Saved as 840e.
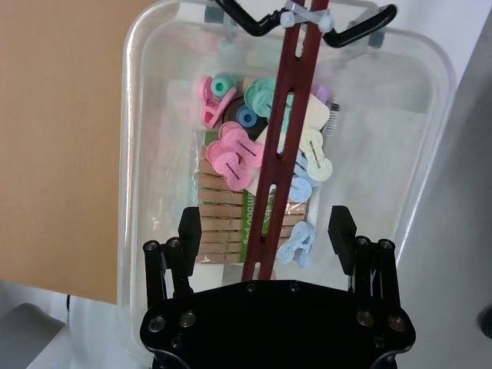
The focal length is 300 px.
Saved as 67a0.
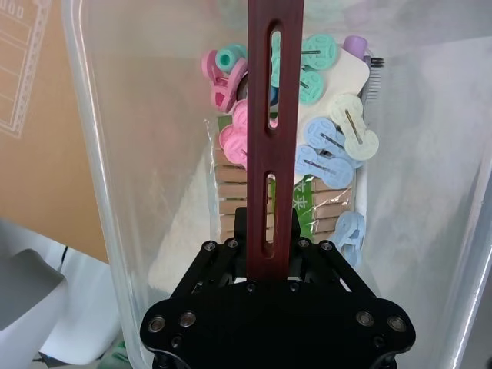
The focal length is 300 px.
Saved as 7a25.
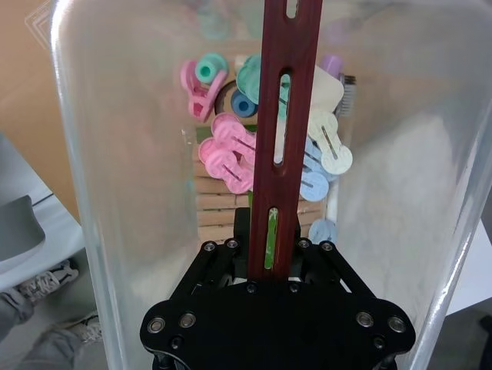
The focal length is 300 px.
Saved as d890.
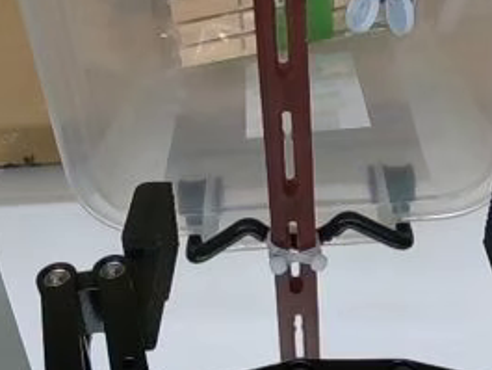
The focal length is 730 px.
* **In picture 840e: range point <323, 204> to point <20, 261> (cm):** 44.1
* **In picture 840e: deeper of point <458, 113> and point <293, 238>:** point <458, 113>
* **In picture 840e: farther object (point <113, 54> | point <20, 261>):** point <20, 261>
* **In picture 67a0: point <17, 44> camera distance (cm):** 35.6
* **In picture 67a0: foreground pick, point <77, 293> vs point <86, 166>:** point <86, 166>
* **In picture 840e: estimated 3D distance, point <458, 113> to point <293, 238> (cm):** 93.3
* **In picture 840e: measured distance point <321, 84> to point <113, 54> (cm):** 24.2
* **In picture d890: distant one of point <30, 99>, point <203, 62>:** point <30, 99>
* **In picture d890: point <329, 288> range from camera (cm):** 50.3
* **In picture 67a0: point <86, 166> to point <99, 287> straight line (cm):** 46.3
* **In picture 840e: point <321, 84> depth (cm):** 31.9
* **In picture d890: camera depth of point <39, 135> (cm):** 48.3
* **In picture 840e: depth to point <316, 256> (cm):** 37.0
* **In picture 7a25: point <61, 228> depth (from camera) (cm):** 73.6
